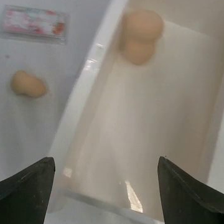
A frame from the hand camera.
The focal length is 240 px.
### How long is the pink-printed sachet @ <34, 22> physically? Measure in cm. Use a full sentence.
The span of the pink-printed sachet @ <34, 22> along its longest direction is 12.7 centimeters.

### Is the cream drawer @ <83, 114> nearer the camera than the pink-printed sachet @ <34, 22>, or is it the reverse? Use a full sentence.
Of the pink-printed sachet @ <34, 22> and the cream drawer @ <83, 114>, the one nearer the lens is the cream drawer.

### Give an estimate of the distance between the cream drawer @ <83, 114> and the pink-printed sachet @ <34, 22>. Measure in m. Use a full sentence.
The distance from the cream drawer @ <83, 114> to the pink-printed sachet @ <34, 22> is 0.353 meters.

